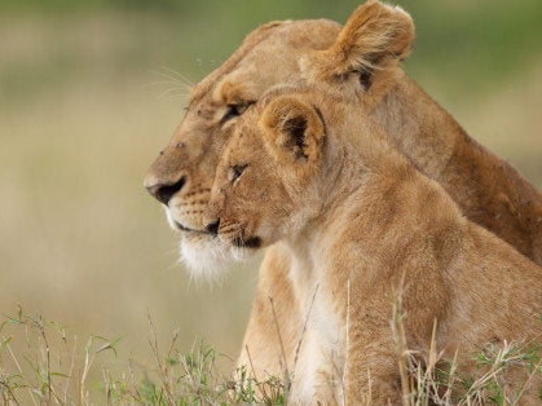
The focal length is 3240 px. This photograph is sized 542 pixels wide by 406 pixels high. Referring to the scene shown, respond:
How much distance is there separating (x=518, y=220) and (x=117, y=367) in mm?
6380

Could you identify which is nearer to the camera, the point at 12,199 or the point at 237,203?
the point at 237,203

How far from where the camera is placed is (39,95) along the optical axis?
25.8 metres

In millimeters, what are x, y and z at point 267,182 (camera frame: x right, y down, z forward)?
(-10, -54, 8766)

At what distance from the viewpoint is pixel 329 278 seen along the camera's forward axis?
8681 millimetres

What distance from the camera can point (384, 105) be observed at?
425 inches

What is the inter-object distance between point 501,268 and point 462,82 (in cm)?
1728

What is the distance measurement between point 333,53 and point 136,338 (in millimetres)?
7013

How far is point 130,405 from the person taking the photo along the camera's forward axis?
10.1 metres

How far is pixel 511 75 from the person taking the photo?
87.5 feet

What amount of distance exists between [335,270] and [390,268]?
0.52 ft

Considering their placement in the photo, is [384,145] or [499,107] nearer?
[384,145]

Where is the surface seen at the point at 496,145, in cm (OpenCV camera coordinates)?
(164, -42, 2356)

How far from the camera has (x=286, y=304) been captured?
10126 mm

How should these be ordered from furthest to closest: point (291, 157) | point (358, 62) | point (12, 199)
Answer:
point (12, 199) > point (358, 62) > point (291, 157)

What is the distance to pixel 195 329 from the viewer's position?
17.7 metres

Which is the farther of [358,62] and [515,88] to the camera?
[515,88]

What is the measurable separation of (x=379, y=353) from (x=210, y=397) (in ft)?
2.33

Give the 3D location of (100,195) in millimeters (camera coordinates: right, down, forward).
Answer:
(-1128, -47, 21398)

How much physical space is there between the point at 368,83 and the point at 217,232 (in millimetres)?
1863

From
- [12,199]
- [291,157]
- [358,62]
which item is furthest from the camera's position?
[12,199]

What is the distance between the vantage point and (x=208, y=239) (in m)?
9.14

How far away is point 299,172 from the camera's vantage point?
872cm
